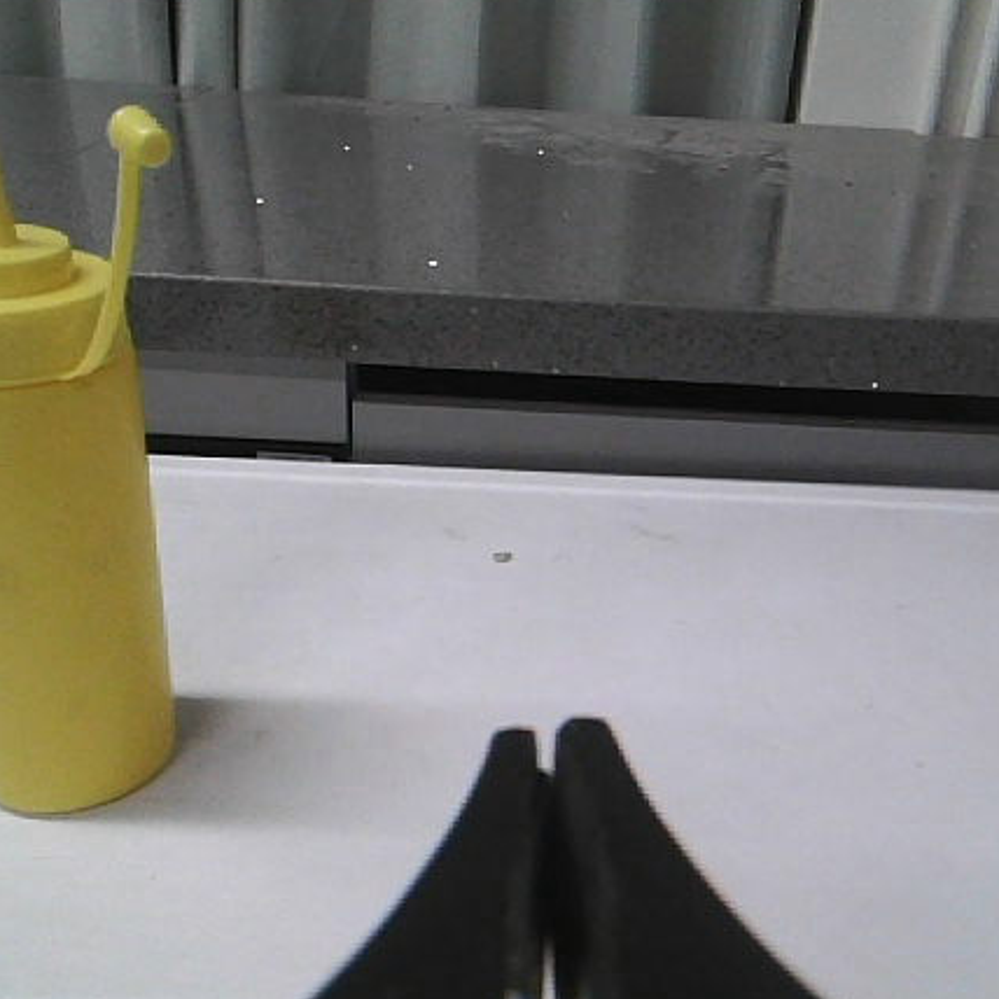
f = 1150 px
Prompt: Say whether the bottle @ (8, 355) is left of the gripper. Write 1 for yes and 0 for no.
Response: 1

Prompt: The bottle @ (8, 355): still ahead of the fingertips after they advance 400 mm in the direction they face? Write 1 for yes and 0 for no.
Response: 0

